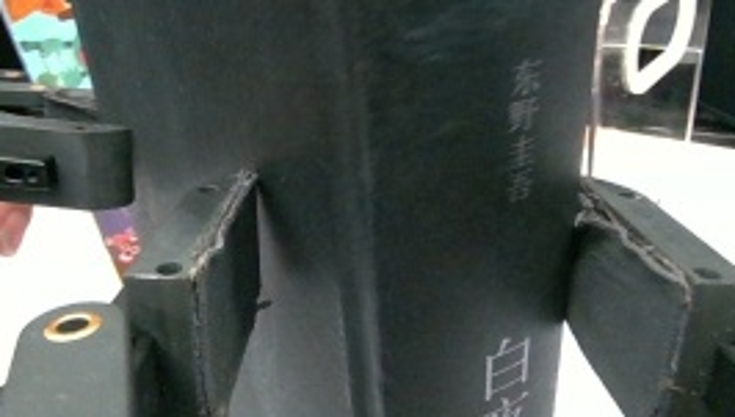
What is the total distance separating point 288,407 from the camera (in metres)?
0.138

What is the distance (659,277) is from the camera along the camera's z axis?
3.06 inches

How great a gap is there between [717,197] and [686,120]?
5.0 cm

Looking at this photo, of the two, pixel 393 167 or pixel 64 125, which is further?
pixel 64 125

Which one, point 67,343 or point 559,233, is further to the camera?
point 559,233

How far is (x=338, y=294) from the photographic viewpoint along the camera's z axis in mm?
85

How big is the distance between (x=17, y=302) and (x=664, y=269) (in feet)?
1.250

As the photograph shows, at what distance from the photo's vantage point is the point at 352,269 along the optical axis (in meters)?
0.082

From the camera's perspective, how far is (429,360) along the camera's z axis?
9.0cm

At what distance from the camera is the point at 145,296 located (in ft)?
0.240

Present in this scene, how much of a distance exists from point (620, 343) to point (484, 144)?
0.114 feet

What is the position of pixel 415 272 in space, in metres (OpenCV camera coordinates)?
(0.007, 0.009, 0.083)

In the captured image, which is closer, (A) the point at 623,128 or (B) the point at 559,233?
(B) the point at 559,233

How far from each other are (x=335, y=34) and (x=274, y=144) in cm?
2.4

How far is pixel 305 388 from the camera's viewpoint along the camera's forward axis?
0.387ft

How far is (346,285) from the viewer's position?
0.084m

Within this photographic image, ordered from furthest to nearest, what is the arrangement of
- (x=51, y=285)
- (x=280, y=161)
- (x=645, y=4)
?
(x=51, y=285)
(x=645, y=4)
(x=280, y=161)

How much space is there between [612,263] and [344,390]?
0.147 feet

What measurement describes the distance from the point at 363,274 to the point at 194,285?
0.022m

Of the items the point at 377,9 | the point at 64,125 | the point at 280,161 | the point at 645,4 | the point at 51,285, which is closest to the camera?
the point at 377,9

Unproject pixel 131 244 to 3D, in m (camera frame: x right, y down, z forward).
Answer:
(-0.139, 0.021, 0.351)

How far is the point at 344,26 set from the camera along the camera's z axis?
68mm

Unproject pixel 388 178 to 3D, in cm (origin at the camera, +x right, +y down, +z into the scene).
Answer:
(0.3, -0.4, 7.6)
